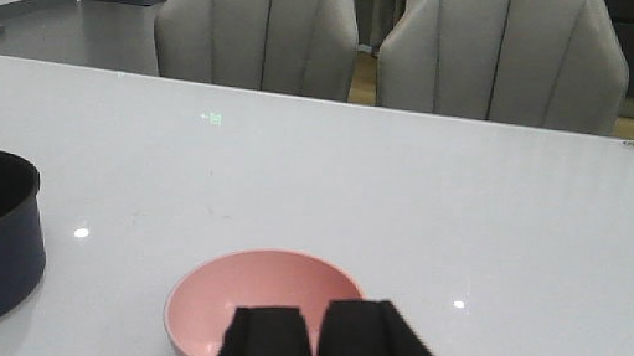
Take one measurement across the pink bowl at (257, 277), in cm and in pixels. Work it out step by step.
True size ≈ 13.2 cm
Edges: (167, 327), (354, 282)
Size in the image = √((354 − 167)² + (327 − 282)²) = 192 px
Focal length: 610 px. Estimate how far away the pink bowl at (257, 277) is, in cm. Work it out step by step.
Depth = focal length × true size ÷ size in the image = 610 × 13.2 ÷ 192 = 41.9 cm
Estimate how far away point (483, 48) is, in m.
1.288
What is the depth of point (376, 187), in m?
0.691
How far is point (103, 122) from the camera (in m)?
0.830
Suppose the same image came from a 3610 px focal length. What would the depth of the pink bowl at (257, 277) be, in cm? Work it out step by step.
Depth = focal length × true size ÷ size in the image = 3610 × 13.2 ÷ 192 = 248.2 cm
